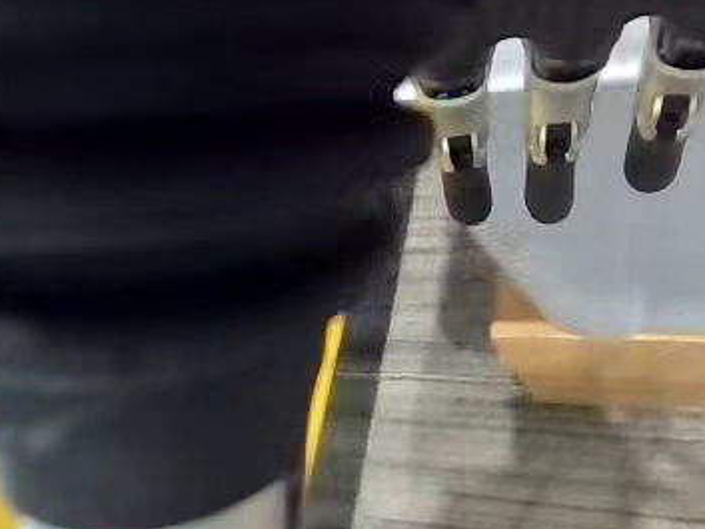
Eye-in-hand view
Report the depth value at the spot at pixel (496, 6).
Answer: approx. 8.9cm
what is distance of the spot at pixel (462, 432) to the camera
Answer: approx. 56.8cm
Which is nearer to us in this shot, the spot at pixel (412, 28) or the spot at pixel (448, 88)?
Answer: the spot at pixel (412, 28)
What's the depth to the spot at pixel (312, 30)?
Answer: approx. 5.7cm
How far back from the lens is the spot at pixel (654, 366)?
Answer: approx. 42.1cm
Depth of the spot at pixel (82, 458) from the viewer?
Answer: approx. 6.6cm
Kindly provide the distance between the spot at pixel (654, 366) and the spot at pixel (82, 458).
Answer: approx. 43.2cm
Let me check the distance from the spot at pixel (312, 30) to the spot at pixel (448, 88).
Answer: approx. 8.3cm
